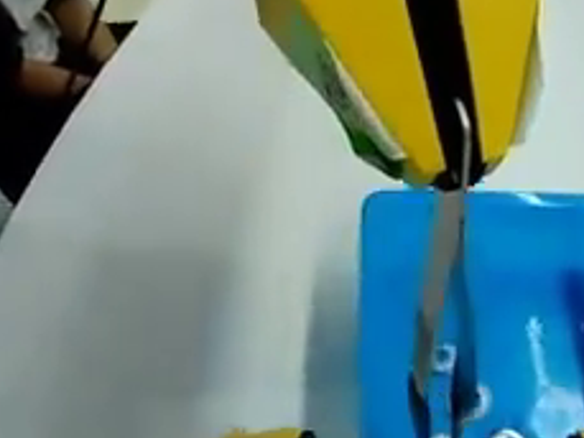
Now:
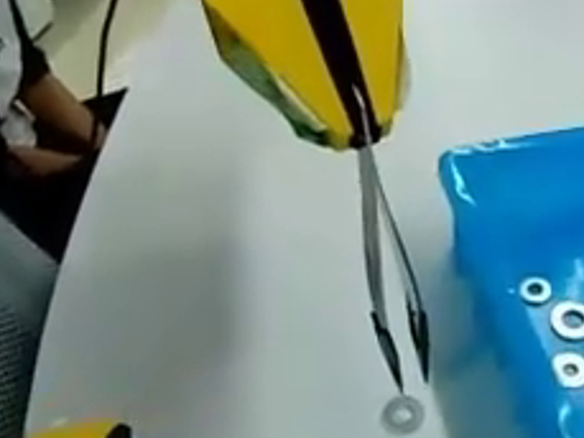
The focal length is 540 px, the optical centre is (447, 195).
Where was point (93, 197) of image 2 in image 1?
[59, 147]
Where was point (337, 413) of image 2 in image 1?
[206, 431]
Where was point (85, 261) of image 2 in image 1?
[34, 212]
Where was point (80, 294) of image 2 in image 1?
[21, 245]
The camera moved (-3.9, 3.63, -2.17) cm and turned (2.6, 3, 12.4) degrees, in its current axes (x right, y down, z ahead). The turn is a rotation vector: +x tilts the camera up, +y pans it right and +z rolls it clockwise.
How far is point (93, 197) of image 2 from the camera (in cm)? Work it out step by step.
Match in image 1: (59, 147)
Lens distortion: too large to triangulate
Depth ≈ 29.4 cm
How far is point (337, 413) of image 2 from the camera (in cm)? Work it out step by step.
Match in image 1: (206, 431)
Lens distortion: too large to triangulate
Depth ≈ 19.9 cm
